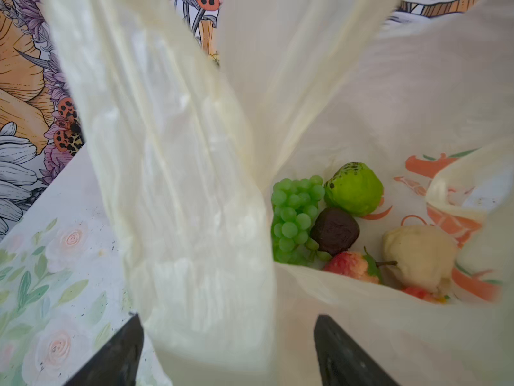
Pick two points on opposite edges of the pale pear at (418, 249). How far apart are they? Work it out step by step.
Actual span ≈ 6.8 cm
Opposite edges: (410, 286), (425, 225)
Span in the image = √((425 − 410)² + (286 − 225)²) = 63 px
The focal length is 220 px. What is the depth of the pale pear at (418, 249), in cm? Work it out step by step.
Distance from the camera = focal length × actual span ÷ span in the image = 220 × 6.8 ÷ 63 = 23.7 cm
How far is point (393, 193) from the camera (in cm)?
32.4
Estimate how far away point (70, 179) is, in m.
0.52
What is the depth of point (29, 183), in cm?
54.2
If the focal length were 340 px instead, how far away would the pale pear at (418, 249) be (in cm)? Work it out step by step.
Distance from the camera = focal length × actual span ÷ span in the image = 340 × 6.8 ÷ 63 = 36.7 cm
